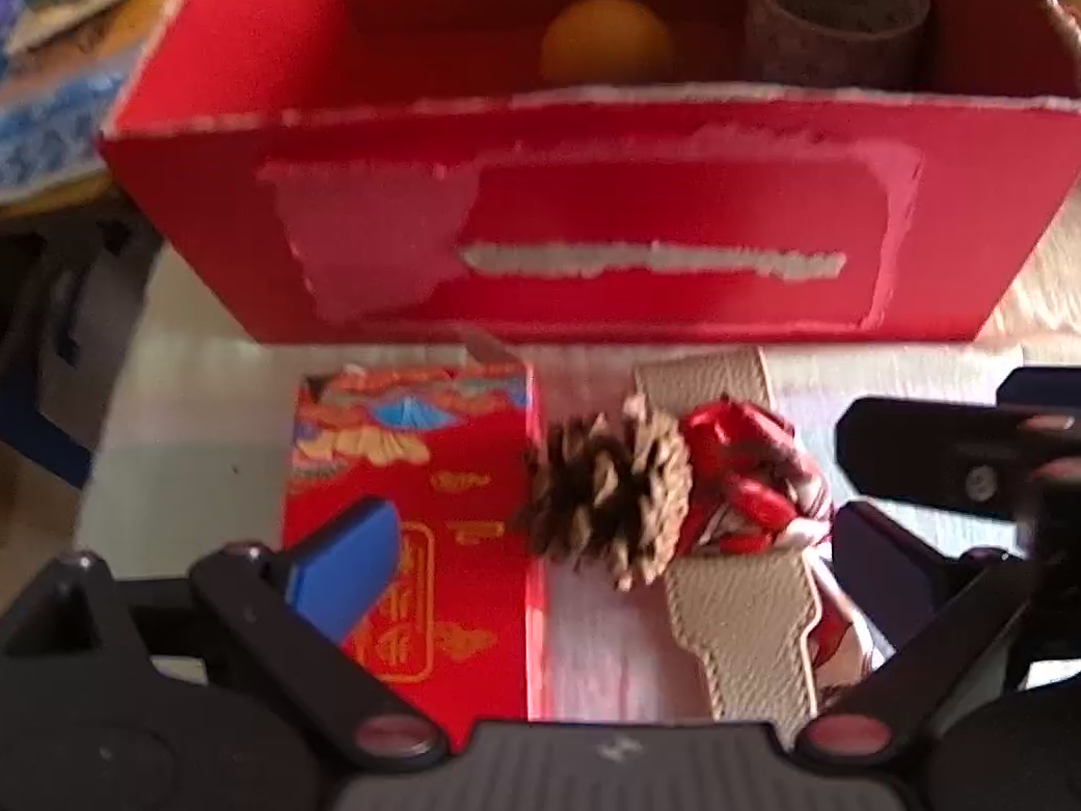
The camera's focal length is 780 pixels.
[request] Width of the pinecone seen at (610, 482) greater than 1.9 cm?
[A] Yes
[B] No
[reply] A
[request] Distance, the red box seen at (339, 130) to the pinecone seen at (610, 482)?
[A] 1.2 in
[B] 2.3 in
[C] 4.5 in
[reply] C
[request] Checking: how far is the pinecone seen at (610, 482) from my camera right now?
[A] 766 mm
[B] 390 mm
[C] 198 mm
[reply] C
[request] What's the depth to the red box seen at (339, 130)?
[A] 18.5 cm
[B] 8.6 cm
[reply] A
